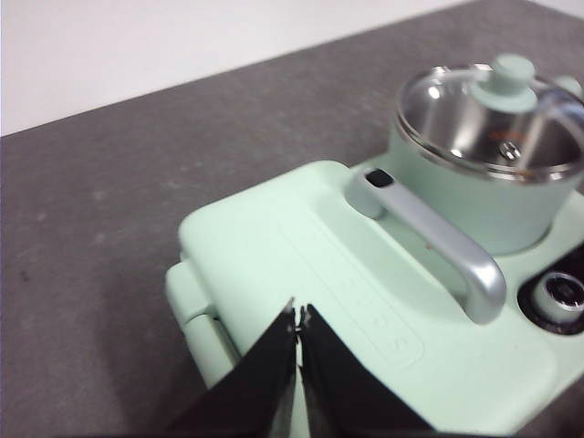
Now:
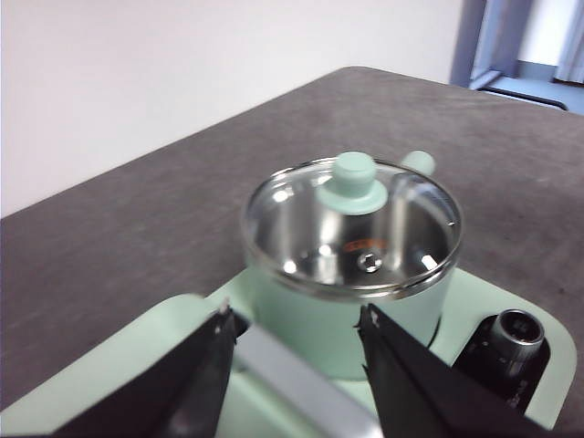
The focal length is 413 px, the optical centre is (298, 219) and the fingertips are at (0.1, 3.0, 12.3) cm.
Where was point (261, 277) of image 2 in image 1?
[404, 153]
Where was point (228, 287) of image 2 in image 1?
[364, 165]
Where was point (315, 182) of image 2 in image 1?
[466, 84]
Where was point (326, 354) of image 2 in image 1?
[456, 218]
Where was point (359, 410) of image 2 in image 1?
[479, 248]
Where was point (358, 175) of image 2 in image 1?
[517, 76]
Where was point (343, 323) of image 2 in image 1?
[474, 197]
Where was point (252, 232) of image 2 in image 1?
[405, 113]
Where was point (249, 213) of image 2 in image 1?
[404, 98]
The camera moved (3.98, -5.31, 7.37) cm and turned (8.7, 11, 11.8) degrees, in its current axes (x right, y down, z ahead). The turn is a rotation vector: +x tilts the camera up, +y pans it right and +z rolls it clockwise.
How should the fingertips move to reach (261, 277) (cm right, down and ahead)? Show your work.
Match in image 1: (404, 153)
Lens distortion: small
Corrected for the turn = (404, 153) rotated by (-8.7, -11, -11.8) degrees = (313, 206)
Disparity in y = 206 - 277 = -71 px
Pixels from centre = 206 - 219 = -13 px
Depth = (focal length · move down - pixels from centre · move ahead) / disparity = (413 · (-5.31) - (-13) · 7.37) / (-71) = (-2193.03 - (-95.81)) / (-71) = -2097.22 / (-71) = 29.5 cm
Right of the camera = (x - centre x) · depth / focal length = (261 - 298) · 29.5 / 413 = -2.6 cm
Down from the camera = (y - centre y) · depth / focal length = (277 - 219) · 29.5 / 413 = 4.1 cm
From the fingertips = (right, down, depth) - fingertips = (-2.6, 4.1, 29.5) - (0.1, 3.0, 12.3) = (-2.7, 1.1, 17.2) cm
Between the fingers? no
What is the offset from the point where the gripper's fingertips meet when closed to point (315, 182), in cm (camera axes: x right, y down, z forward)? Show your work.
Match in image 1: (466, 84)
Lens distortion: small
Corrected for the turn = (466, 84) rotated by (-8.7, -11, -11.8) degrees = (353, 135)
Disparity in y = 135 - 182 = -47 px
Pixels from centre = 135 - 219 = -84 px
Depth = (focal length · move down - pixels from centre · move ahead) / disparity = (413 · (-5.31) - (-84) · 7.37) / (-47) = (-2193.03 - (-619.08)) / (-47) = -1573.95 / (-47) = 33.5 cm
Right of the camera = (x - centre x) · depth / focal length = (315 - 298) · 33.5 / 413 = 1.4 cm
Down from the camera = (y - centre y) · depth / focal length = (182 - 219) · 33.5 / 413 = -3.0 cm
From the fingertips = (right, down, depth) - fingertips = (1.4, -3.0, 33.5) - (0.1, 3.0, 12.3) = (1.3, -6.0, 21.2) cm
Between the fingers? no
